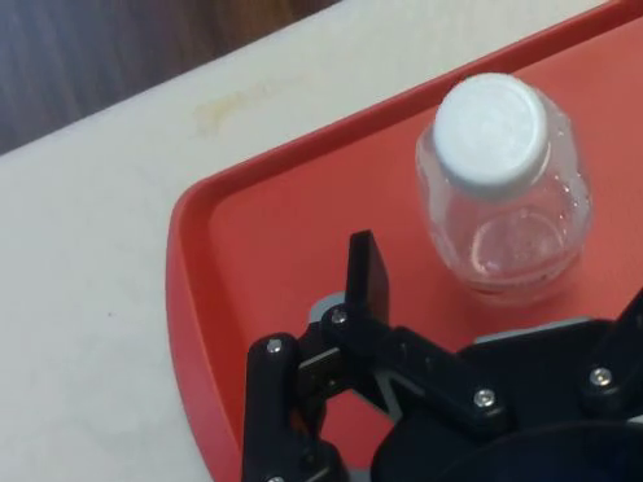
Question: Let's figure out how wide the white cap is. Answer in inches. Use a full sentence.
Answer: The width across the white cap works out to 1.2 inches.

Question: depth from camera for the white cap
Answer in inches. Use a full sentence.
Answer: The depth of the white cap is 8.5 inches.

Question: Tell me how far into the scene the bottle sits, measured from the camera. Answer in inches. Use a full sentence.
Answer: The distance from the camera to the bottle is 8.5 inches.

